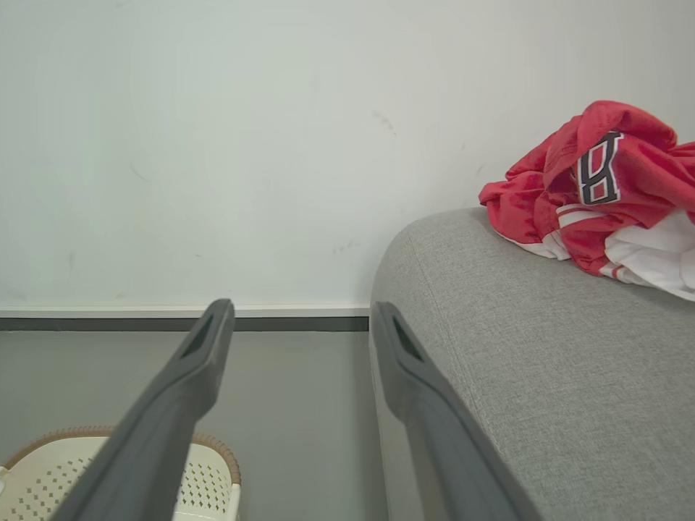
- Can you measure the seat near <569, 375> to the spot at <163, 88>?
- ~62 centimetres
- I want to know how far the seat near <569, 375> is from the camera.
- ~24 centimetres
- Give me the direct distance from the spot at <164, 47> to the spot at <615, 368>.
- ~64 centimetres
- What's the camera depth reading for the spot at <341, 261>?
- ~69 centimetres
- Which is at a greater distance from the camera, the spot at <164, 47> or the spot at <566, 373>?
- the spot at <164, 47>
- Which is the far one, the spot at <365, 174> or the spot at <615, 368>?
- the spot at <365, 174>
